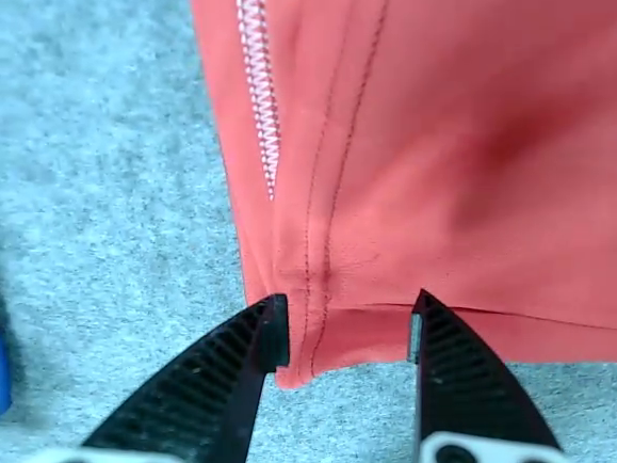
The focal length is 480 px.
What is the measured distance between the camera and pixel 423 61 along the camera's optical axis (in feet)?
0.390

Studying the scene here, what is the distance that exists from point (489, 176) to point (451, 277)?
0.038 m

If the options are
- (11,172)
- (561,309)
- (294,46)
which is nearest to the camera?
(294,46)

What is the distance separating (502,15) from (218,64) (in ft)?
0.223

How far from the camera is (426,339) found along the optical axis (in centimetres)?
10.7

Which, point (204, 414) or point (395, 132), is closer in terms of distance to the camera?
point (204, 414)

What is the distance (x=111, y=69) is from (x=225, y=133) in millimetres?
32

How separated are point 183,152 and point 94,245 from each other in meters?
0.048

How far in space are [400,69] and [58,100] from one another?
3.53 inches

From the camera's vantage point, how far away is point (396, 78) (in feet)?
0.396

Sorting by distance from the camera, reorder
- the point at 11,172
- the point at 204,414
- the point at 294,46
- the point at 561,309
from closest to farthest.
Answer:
the point at 204,414, the point at 294,46, the point at 11,172, the point at 561,309

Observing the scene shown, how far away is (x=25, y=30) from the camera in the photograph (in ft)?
0.385

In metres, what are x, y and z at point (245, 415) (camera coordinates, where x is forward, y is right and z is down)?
(0.102, -0.013, 0.038)

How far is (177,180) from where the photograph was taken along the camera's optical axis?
0.475ft

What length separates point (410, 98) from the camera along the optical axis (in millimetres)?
125

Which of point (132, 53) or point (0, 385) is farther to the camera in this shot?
point (0, 385)

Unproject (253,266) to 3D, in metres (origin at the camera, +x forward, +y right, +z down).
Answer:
(0.161, -0.018, 0.012)

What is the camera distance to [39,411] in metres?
0.216

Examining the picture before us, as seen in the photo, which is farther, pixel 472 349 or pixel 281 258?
pixel 281 258

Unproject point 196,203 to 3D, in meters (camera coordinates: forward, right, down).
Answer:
(0.150, -0.035, -0.009)

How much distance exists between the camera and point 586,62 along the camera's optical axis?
0.123 meters

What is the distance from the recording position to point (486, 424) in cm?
8.3

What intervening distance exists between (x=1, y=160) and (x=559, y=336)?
0.195m
